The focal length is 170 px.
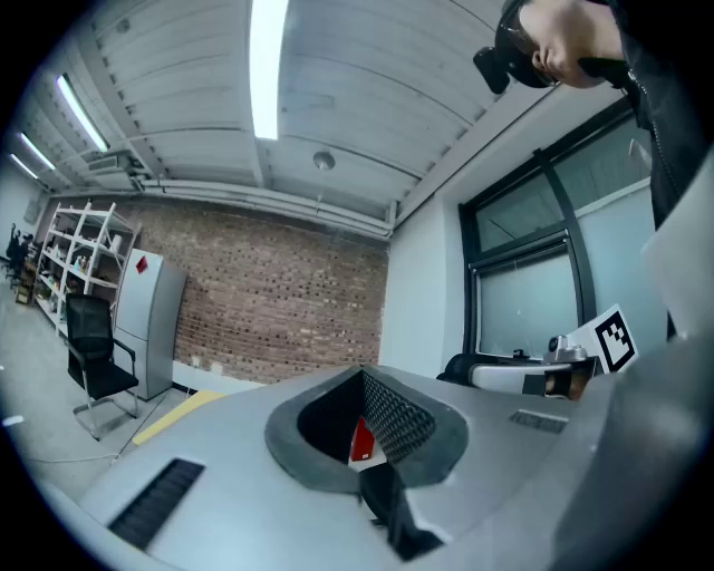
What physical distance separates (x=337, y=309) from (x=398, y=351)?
0.880m

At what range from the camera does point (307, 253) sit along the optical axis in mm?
2066

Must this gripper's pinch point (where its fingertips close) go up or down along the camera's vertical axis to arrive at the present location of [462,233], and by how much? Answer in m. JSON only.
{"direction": "up", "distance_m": 0.503}

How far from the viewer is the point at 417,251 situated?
1.715 m

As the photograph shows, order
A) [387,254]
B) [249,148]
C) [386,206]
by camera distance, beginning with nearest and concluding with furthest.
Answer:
1. [249,148]
2. [386,206]
3. [387,254]

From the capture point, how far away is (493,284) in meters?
1.144

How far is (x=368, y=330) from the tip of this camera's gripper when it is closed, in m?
2.100

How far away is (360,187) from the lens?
6.238 feet

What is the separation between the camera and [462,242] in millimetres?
1403

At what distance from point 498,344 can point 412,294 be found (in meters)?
0.896

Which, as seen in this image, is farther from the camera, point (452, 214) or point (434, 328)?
point (452, 214)

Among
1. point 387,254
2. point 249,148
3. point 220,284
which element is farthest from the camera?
point 387,254

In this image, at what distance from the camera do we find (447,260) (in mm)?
1296

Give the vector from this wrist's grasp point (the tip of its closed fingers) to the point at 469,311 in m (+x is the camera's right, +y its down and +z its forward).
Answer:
(0.909, 0.202, 1.117)

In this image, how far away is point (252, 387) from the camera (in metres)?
1.554

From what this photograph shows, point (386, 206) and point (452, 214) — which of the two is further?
point (386, 206)

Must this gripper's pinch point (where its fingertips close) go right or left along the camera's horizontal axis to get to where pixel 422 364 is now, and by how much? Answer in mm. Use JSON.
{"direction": "right", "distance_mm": 539}

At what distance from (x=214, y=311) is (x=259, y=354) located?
0.723 metres

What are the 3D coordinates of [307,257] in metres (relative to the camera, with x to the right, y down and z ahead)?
(-0.636, -0.301, 2.058)

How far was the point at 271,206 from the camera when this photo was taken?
6.038 ft

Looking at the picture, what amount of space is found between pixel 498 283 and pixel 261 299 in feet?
7.682

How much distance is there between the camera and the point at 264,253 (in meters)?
1.895

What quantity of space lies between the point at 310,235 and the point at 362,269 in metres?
0.813

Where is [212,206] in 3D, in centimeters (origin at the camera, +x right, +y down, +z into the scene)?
(-197.3, -100.7, 174.9)

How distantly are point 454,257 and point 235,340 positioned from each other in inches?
95.05

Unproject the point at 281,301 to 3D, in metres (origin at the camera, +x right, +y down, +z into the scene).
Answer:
(-0.893, 0.245, 1.865)

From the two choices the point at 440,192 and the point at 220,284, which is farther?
the point at 220,284
